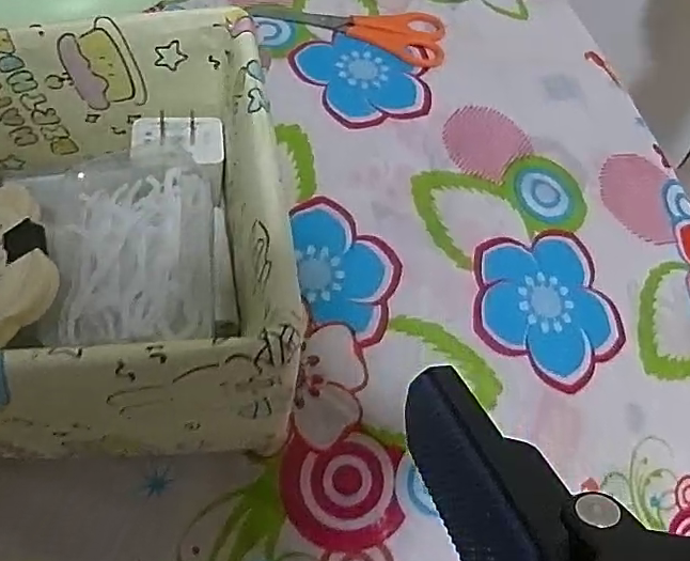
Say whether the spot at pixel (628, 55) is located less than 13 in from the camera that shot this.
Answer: Nope.
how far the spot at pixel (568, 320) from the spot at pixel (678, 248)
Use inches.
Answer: Around 3.7 in.
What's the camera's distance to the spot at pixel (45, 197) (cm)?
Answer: Around 25.5 cm.
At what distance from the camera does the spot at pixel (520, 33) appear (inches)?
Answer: Around 16.3 in.
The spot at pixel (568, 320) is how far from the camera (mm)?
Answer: Around 308 mm.
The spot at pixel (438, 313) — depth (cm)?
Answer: Around 30.1 cm.
